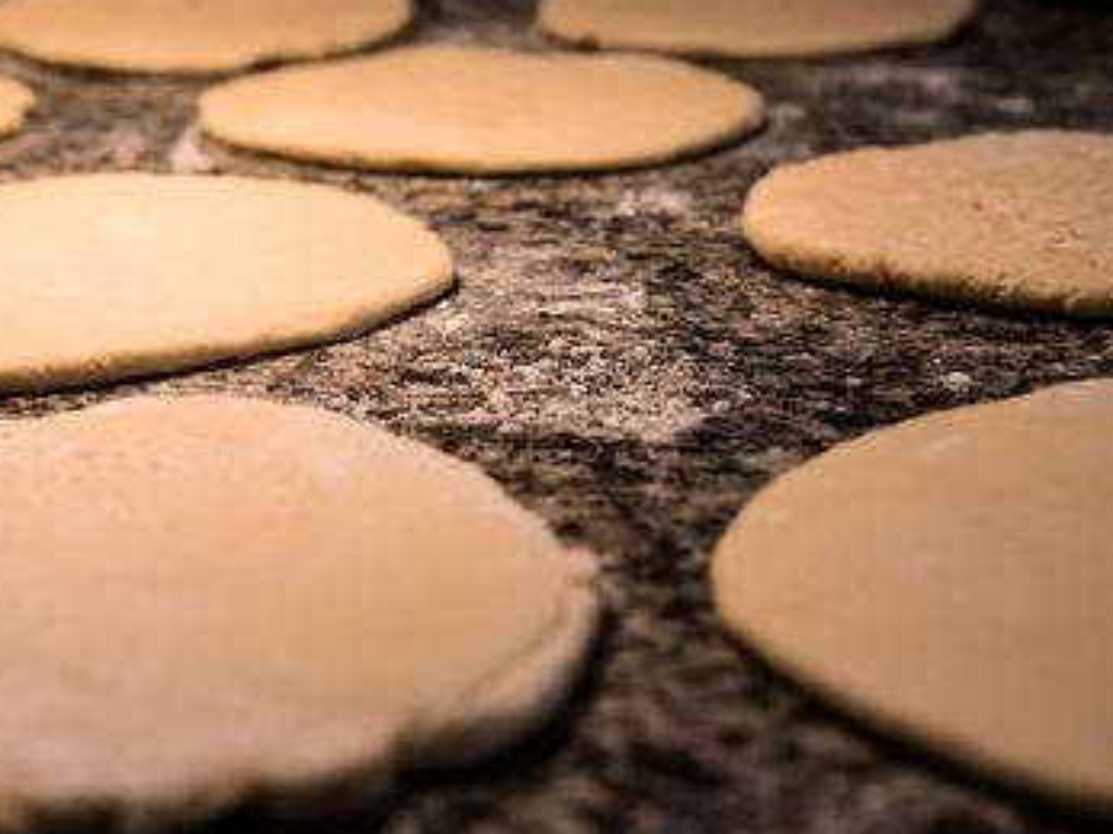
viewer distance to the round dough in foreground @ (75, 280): 0.43 m
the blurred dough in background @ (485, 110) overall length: 0.13 m
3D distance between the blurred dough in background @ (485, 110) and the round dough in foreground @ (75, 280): 0.13 m
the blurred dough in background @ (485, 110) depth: 0.52 m
